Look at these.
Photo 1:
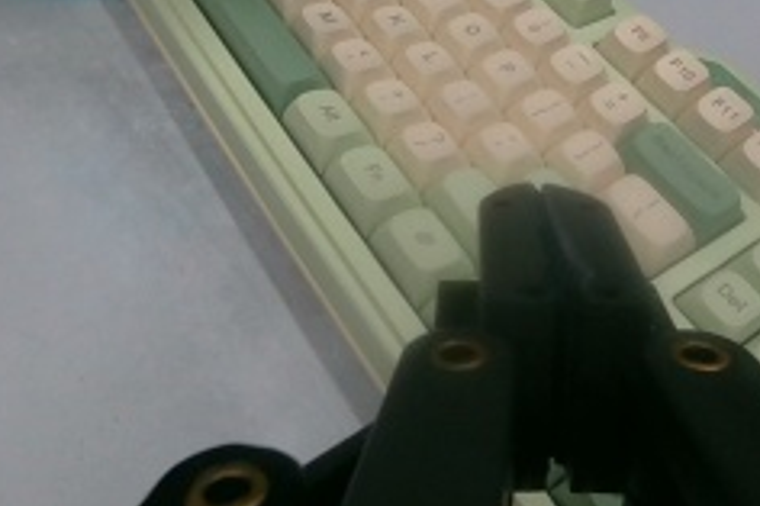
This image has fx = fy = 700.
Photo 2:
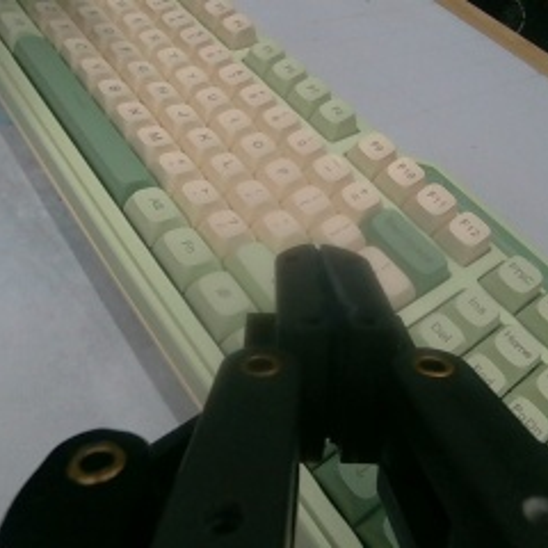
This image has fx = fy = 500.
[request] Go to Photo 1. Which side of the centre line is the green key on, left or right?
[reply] right
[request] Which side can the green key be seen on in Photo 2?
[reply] right
